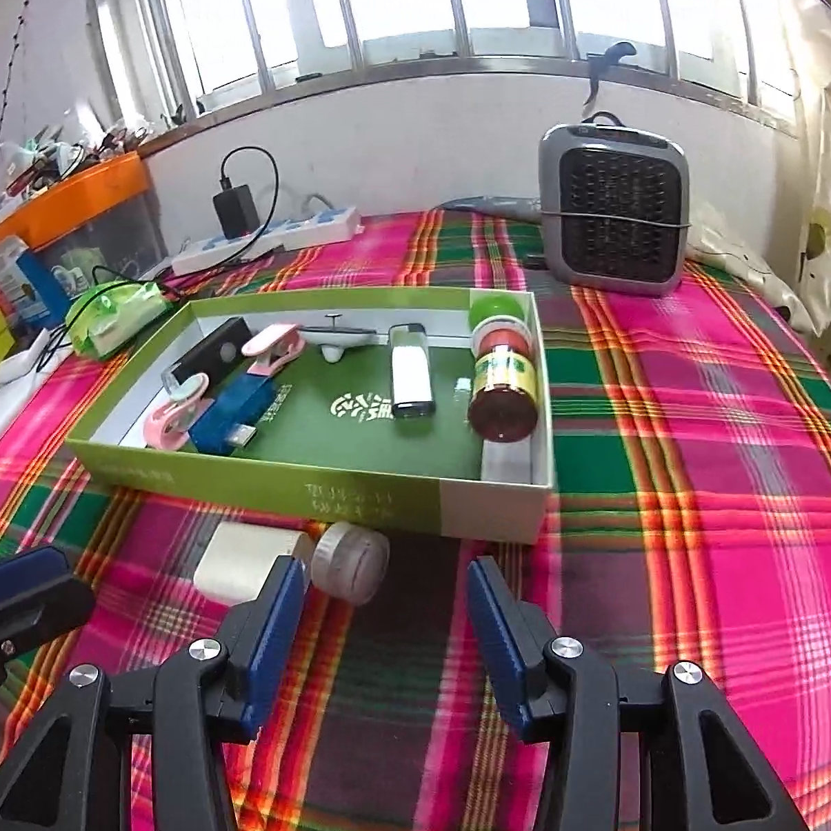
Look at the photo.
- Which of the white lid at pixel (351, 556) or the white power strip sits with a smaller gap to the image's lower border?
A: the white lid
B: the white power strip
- A
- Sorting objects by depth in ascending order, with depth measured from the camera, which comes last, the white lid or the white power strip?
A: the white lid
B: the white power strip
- B
